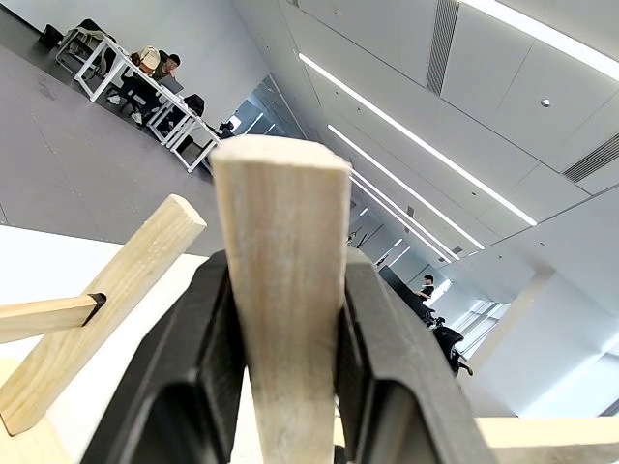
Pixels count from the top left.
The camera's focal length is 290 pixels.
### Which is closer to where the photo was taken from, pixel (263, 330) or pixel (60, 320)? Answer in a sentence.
Measured from the camera, the closer of pixel (263, 330) and pixel (60, 320) is pixel (263, 330).

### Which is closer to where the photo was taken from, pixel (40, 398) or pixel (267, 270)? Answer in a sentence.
Measured from the camera, the closer of pixel (40, 398) and pixel (267, 270) is pixel (267, 270).

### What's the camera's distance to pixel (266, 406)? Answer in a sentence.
From where the picture was taken, pixel (266, 406) is about 7.9 centimeters away.

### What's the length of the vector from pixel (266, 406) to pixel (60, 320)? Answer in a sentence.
A string stretched from pixel (266, 406) to pixel (60, 320) would measure 17.3 centimeters.

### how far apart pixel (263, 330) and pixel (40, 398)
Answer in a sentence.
The distance separating pixel (263, 330) and pixel (40, 398) is roughly 24.9 centimeters.

